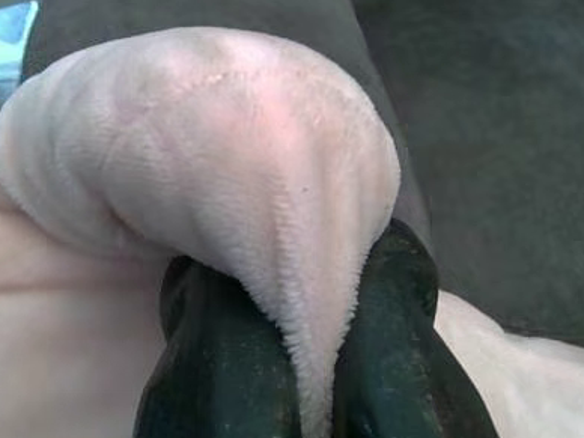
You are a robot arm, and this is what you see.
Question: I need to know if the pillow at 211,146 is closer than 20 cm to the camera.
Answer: yep

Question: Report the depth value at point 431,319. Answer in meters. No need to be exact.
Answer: Roughly 0.07 m from the viewpoint.

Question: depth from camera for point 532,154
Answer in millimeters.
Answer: 502 mm from the camera.

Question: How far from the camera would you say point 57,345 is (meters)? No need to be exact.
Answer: 0.11 m.

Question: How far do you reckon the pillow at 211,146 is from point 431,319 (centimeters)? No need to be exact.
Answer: About 3 cm, straight-line.

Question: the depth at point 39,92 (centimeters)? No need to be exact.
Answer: 10 cm from the camera.

